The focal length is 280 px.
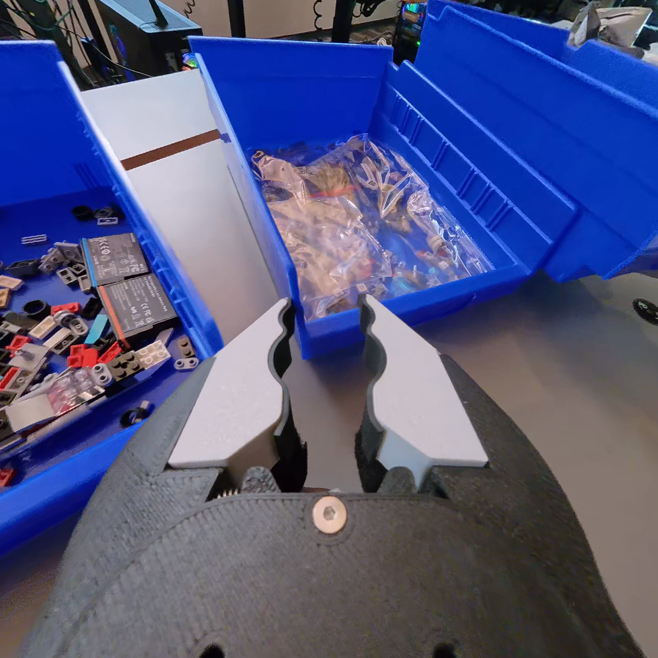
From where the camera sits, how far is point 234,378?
0.279 ft

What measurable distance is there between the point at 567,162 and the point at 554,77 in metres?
0.06

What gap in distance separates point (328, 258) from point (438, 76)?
8.76 inches

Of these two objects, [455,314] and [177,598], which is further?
[455,314]

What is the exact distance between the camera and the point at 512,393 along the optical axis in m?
0.23

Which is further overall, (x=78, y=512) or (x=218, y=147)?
(x=218, y=147)

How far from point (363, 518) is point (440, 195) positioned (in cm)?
32.4

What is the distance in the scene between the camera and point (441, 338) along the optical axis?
24.5cm

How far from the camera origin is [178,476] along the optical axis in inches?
2.38

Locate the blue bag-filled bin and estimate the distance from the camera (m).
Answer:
(295, 92), 0.301 m

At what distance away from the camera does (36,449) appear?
0.16 m

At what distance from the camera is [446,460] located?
6.3 cm

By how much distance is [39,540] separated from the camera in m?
0.15

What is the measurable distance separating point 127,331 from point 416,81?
1.180 ft

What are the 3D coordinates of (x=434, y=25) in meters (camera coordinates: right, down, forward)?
(0.102, -0.294, 0.268)

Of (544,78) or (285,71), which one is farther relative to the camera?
(285,71)

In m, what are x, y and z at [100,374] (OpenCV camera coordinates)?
(-0.140, 0.028, 0.169)

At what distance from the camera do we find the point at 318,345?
0.569 feet
